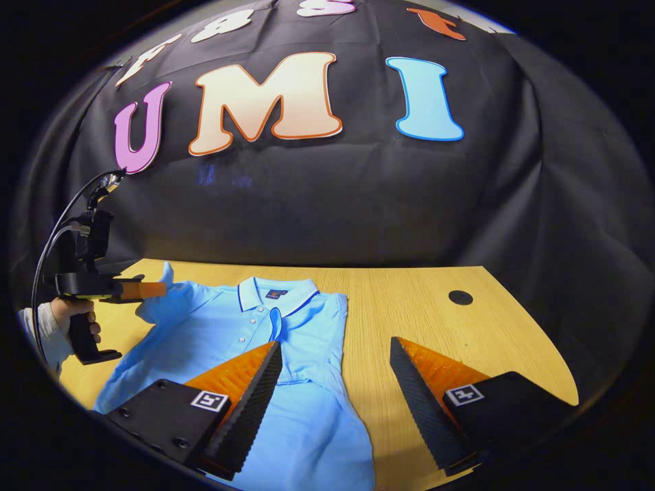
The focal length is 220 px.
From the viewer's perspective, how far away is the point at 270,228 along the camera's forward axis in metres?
0.50

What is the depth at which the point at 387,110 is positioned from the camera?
14.80 inches

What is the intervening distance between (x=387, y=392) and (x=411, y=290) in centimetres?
26.2

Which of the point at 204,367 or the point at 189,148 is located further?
the point at 189,148

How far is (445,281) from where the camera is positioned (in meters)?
0.44

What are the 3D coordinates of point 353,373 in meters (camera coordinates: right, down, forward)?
(0.033, 0.192, 0.240)

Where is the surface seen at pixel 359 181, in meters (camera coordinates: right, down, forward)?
(0.069, -0.157, 0.449)

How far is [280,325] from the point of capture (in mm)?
312

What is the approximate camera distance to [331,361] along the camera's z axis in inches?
9.98

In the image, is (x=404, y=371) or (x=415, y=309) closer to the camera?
(x=404, y=371)

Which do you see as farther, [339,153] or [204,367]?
[339,153]

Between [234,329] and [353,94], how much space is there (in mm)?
579

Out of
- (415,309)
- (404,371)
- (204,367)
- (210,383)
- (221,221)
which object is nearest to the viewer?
(210,383)

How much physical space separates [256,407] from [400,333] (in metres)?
0.29

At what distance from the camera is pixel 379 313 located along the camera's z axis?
360mm

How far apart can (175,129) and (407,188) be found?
1.957 feet

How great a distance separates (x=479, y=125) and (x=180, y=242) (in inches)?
34.43

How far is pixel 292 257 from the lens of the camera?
1.770ft

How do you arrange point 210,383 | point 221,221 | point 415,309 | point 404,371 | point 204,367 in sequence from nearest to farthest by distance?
point 210,383
point 404,371
point 204,367
point 415,309
point 221,221

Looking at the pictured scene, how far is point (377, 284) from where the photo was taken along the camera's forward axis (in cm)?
45.4

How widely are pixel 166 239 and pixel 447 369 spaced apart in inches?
27.27

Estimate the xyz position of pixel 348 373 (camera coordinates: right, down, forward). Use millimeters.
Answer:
(26, 192, 241)

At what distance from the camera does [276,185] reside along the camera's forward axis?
1.494ft
